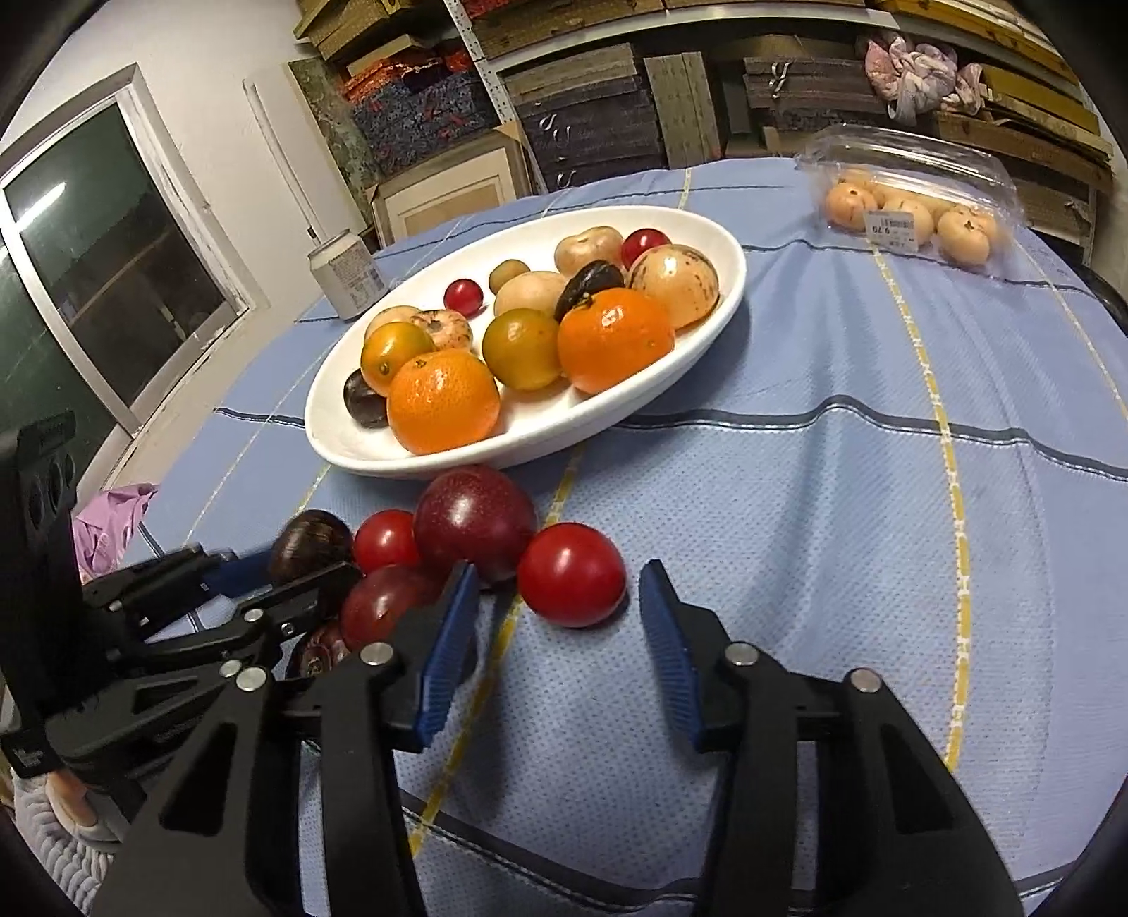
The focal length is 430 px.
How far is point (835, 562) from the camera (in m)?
0.110
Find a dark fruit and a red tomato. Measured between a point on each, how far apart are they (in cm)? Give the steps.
Dark fruit: pixel (471, 513), depth ≈ 12.6 cm
Red tomato: pixel (569, 571), depth ≈ 11.4 cm
Offset across the image ≈ 3.2 cm
Depth offset = 12.6 - 11.4 = 1.2 cm
Straight-line distance = √(offset across the image² + depth offset²) = √(3.2² + 1.2²) = 3.4 cm
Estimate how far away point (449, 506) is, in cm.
12.8
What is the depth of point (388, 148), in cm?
120.7
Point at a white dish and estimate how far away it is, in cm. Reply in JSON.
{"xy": [342, 437], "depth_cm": 20.8}
